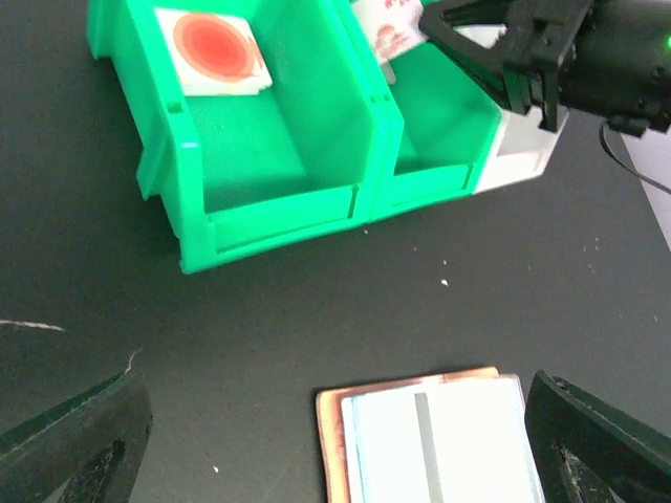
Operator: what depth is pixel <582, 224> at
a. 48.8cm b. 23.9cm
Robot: a
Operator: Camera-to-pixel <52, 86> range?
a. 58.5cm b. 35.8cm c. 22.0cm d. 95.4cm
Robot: c
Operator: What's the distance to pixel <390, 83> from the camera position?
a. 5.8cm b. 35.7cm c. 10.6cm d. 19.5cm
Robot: b
